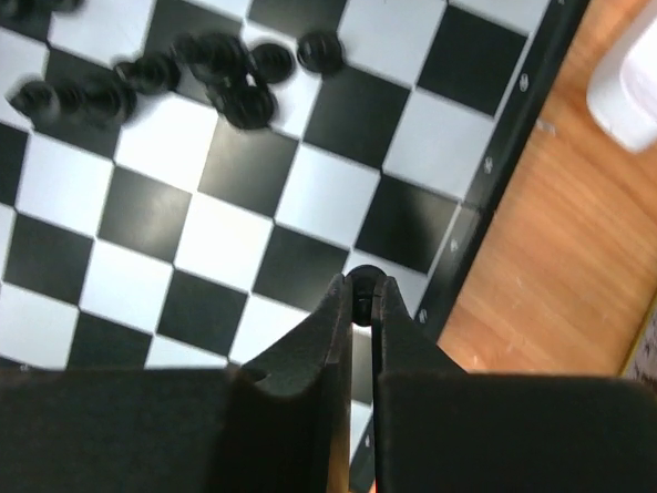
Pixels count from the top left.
To grasp the black pawn near (320,52), the gripper must open about 1.6 cm.
Going straight from the black pawn near (320,52) to the board near (137,246) covers 10.3 cm.
